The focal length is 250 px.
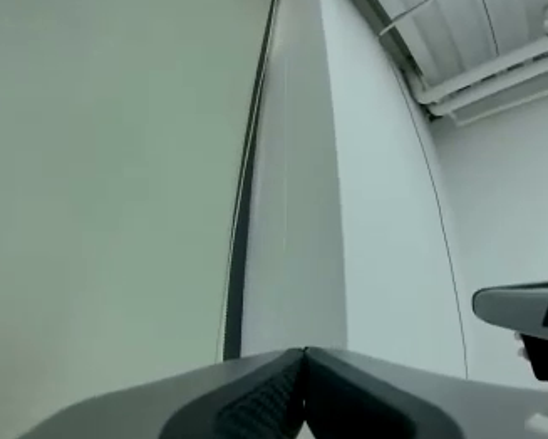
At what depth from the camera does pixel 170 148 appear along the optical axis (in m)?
0.45

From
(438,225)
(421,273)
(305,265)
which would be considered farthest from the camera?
(438,225)

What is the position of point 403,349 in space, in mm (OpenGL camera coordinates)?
(216, -223, -367)

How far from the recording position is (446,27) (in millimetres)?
1232

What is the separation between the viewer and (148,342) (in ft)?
1.13

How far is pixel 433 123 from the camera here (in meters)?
1.78

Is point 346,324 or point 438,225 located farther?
point 438,225

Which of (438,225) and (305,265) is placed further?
(438,225)

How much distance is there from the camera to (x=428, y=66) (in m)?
1.36

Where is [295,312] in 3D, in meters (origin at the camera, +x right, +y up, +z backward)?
(0.030, -0.137, -0.358)

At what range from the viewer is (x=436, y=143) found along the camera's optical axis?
1.73 meters

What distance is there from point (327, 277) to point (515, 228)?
5.489ft

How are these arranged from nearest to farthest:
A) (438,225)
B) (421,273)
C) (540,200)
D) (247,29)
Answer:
(421,273), (247,29), (438,225), (540,200)

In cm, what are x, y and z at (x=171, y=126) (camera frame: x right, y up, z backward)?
(-19.5, 17.6, -45.7)

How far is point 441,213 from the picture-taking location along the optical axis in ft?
3.19

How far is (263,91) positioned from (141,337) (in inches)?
25.56

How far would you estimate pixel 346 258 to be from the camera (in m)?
0.32

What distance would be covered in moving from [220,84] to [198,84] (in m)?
0.06

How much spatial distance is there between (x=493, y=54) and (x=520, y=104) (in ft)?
1.42

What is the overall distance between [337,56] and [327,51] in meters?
0.06

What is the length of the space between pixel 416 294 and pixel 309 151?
0.37 m

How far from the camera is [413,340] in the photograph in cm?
40.6
